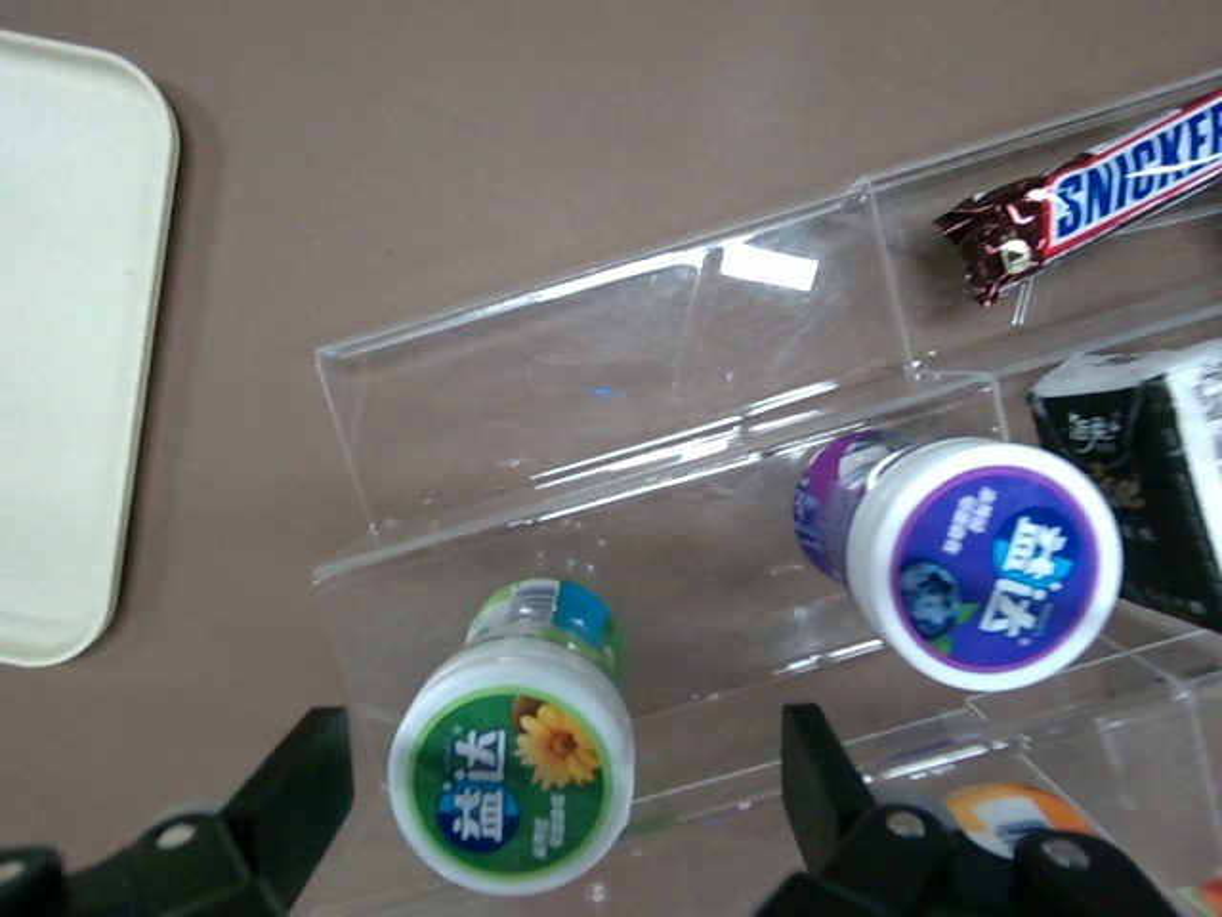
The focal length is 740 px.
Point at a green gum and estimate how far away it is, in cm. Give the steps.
Pixel: (514, 757)
Opposite edges: (390, 756), (629, 723)
Apparent size = √((629 − 390)² + (756 − 723)²) = 241 px
Actual size ≈ 5.3 cm
Depth = focal length × actual size ÷ apparent size = 740 × 5.3 ÷ 241 = 16.3 cm
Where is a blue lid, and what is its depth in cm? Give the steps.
Pixel: (984, 562)
Opposite edges: (848, 565), (1119, 565)
Apparent size = 1119 − 848 = 271 px
Actual size ≈ 5.7 cm
Depth = focal length × actual size ÷ apparent size = 740 × 5.7 ÷ 271 = 15.6 cm
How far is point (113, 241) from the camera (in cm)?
31.8
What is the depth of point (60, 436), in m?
0.324
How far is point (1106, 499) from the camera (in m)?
0.209
